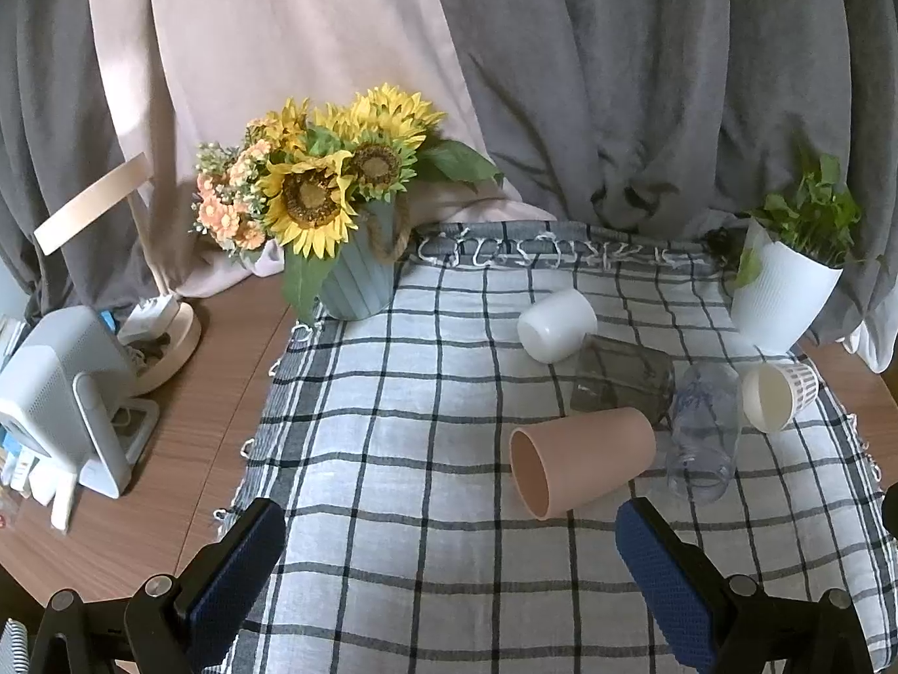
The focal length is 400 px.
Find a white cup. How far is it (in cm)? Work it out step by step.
Location: (555, 325)
Endpoints: (542, 300), (572, 354)
Size in the image = √((572 − 542)² + (354 − 300)²) = 62 px
Physical size ≈ 6.2 cm
Depth = focal length × physical size / size in the image = 400 × 6.2 / 62 = 40.0 cm
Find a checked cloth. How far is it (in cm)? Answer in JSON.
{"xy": [428, 571], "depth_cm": 29.2}
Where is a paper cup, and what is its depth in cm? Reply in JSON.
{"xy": [776, 388], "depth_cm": 31.0}
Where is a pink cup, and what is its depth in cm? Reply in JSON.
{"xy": [582, 459], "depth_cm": 27.8}
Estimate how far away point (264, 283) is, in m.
0.597
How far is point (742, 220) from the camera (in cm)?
48.9
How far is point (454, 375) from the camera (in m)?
0.424
